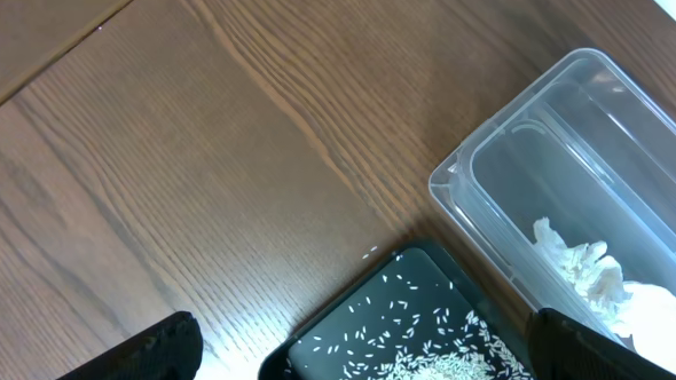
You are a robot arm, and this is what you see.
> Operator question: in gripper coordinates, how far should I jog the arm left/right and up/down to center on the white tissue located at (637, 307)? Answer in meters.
0.224 m right and 0.137 m down
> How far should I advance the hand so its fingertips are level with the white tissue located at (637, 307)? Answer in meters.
approx. 0.158 m
